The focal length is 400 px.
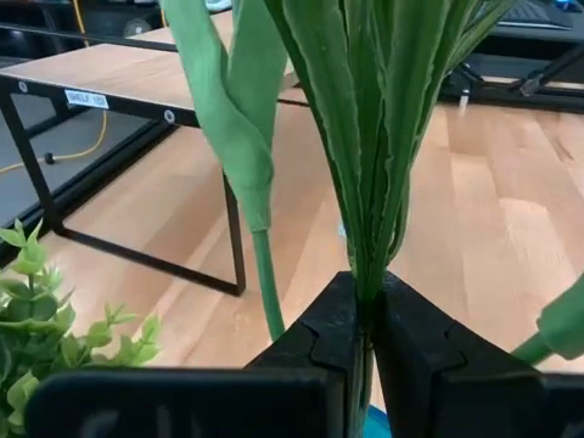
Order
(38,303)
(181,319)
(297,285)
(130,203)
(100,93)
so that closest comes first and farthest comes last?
(38,303)
(100,93)
(181,319)
(297,285)
(130,203)

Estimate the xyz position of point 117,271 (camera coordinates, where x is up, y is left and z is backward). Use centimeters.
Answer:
(-4.5, 14.9, -34.4)

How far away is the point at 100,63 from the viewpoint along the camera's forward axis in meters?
0.324

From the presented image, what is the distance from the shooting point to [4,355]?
0.130m

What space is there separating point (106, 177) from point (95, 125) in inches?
104.55

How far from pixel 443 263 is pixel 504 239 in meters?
0.077

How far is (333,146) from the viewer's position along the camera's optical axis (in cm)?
8.5

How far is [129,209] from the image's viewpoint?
0.419m

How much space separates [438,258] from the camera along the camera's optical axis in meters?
0.350

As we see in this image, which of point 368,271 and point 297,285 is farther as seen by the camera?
point 297,285

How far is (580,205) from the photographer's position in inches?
16.30

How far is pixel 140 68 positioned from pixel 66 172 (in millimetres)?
193

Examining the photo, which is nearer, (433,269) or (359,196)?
(359,196)

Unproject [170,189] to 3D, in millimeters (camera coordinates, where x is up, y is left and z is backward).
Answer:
(34, 136, -453)

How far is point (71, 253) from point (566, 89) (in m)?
0.790

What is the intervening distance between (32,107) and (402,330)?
366.1cm

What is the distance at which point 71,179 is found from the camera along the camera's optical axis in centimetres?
43.2

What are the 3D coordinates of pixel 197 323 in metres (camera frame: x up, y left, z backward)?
(-0.078, 0.070, -0.297)

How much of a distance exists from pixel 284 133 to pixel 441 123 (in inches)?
9.61

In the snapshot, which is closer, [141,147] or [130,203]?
[130,203]

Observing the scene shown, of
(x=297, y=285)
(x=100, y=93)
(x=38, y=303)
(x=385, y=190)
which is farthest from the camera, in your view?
(x=297, y=285)

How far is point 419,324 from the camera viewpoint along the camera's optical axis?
7.1 cm

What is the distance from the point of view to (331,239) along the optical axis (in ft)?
1.228
